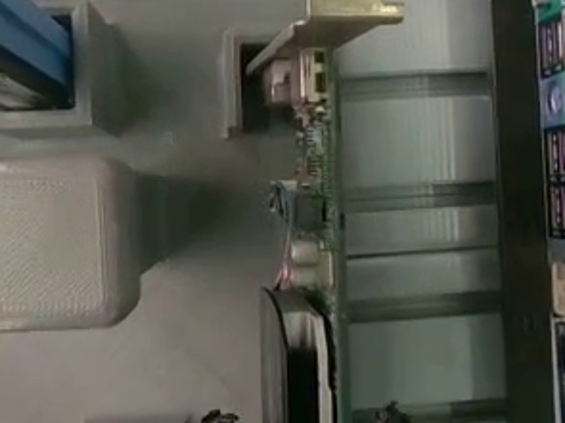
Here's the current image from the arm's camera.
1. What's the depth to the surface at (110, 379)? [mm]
262
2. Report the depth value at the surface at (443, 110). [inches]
10.6
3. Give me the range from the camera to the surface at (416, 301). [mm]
272
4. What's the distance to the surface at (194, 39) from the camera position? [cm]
26.2
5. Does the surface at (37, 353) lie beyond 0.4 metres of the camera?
no
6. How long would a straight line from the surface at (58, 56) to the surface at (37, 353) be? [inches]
4.3
